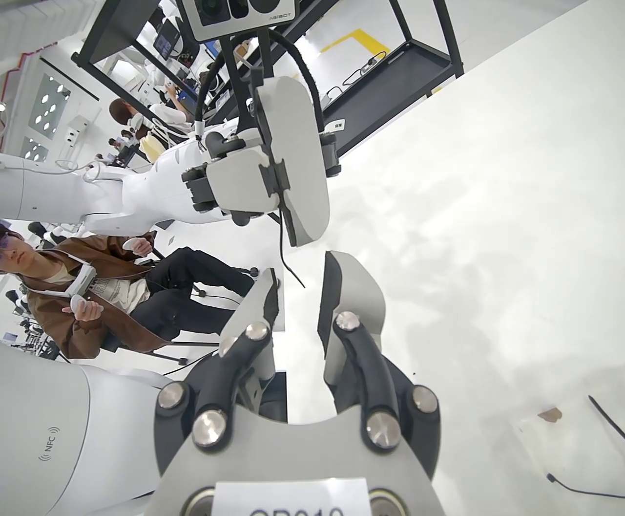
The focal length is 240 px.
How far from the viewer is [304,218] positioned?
0.10m

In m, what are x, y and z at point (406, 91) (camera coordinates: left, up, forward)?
(-0.317, 0.524, 0.716)

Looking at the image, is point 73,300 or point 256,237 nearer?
point 73,300

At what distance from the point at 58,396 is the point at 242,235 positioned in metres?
1.43

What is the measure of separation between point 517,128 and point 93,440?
64.5 centimetres

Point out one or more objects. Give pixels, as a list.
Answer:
- zip tie (281,246)

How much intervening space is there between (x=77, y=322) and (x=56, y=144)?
14.620 ft

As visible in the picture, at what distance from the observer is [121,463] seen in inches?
11.89

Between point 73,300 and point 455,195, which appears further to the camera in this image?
point 73,300

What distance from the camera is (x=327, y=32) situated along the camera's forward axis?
2576 mm

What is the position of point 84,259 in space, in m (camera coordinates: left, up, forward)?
(0.895, -0.009, 0.915)

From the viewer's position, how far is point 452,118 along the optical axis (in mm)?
310

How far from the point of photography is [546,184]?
0.694 ft

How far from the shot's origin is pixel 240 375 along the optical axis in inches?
2.79

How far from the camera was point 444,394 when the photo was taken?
0.646 feet

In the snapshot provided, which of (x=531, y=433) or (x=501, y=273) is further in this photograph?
(x=501, y=273)

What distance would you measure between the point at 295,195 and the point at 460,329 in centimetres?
20.6

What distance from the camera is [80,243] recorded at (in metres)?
0.92
